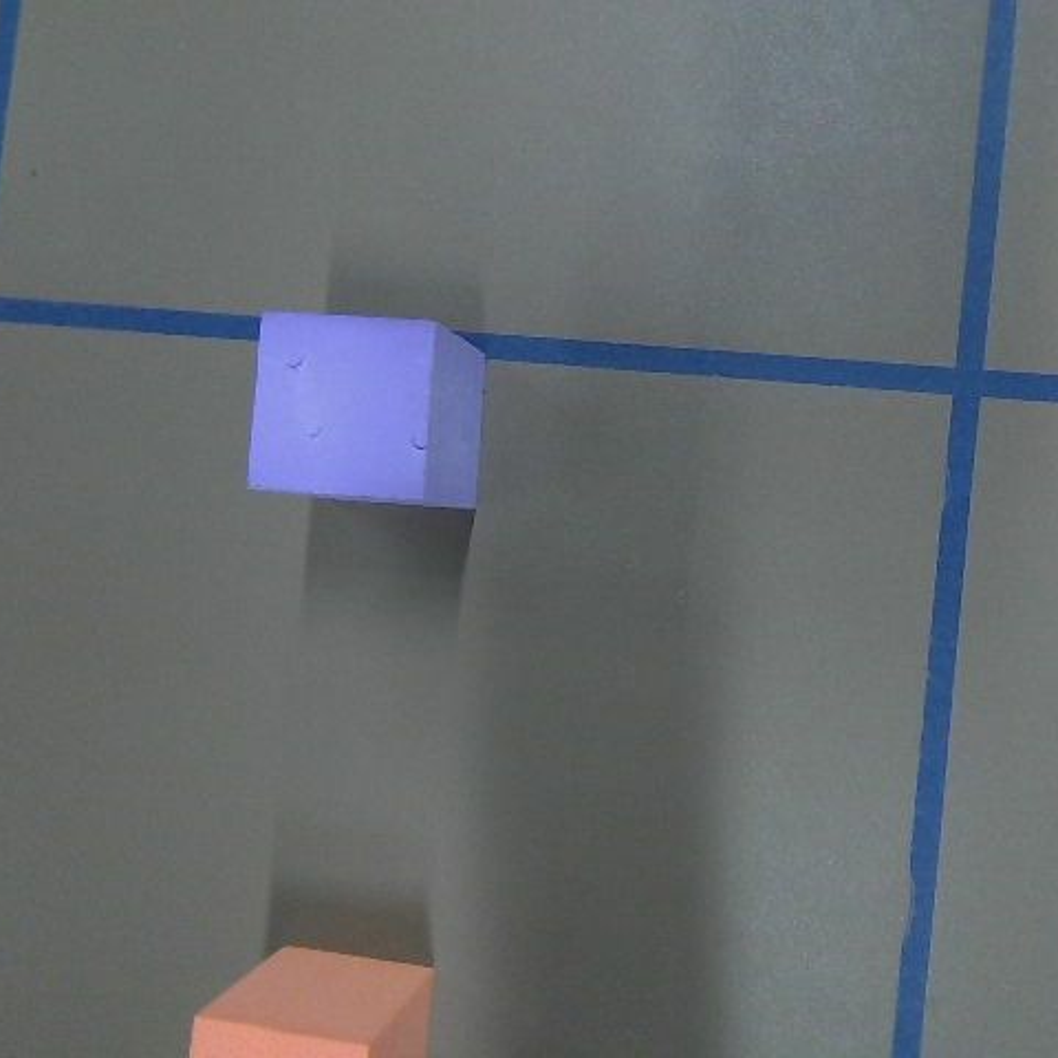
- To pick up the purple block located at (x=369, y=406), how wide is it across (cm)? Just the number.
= 8.0
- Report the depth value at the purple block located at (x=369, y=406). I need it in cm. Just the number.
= 33.9
